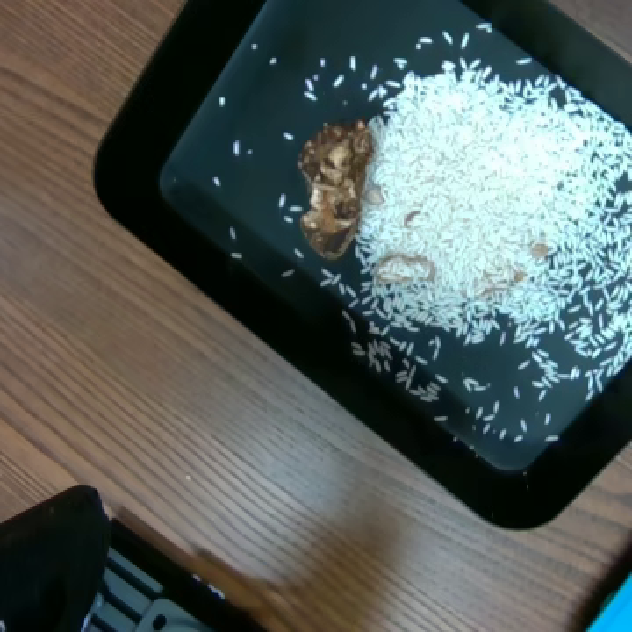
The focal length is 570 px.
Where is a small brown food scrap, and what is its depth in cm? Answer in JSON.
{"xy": [337, 150], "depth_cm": 25.4}
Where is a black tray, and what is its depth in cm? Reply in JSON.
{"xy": [517, 483], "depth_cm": 28.9}
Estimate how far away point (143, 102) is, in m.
0.257
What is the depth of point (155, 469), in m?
0.332
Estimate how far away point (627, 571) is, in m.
0.295
